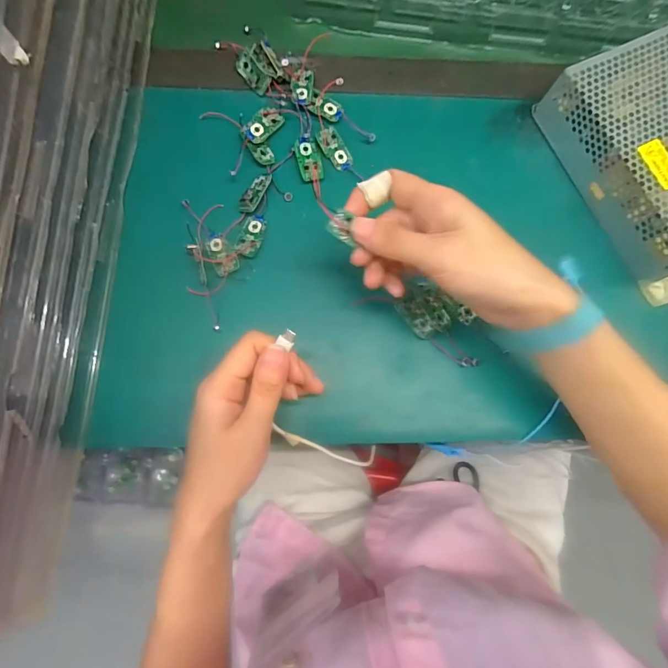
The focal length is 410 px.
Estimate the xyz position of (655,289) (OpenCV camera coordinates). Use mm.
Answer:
(264, -36, 336)

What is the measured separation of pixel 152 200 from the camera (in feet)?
1.073

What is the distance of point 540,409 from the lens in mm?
313

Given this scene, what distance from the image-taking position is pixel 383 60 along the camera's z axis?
1.207ft

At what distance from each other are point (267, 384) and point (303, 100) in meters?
0.253

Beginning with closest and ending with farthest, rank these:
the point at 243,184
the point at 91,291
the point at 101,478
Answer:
the point at 91,291 → the point at 243,184 → the point at 101,478

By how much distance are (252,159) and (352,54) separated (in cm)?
14.4

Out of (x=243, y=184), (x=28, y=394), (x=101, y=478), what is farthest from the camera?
(x=101, y=478)

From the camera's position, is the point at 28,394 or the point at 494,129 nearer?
the point at 28,394

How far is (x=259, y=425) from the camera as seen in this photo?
0.823 feet

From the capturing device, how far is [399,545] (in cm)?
39.2

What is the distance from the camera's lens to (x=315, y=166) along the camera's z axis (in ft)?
1.126

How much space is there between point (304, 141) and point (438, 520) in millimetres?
381

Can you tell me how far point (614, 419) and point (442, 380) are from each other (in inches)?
4.47

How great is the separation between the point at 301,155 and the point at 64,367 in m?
0.244

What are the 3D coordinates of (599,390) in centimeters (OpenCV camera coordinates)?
(16.9, 3.6, 26.0)

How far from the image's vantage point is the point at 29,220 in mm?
244

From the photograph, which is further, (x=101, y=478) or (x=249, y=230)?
(x=101, y=478)

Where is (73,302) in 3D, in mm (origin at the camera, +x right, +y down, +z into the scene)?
(-184, -22, 289)

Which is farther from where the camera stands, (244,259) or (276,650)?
(244,259)

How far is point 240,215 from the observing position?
13.33 inches

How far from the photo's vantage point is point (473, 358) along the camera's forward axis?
1.060 feet

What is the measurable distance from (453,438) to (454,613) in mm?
118
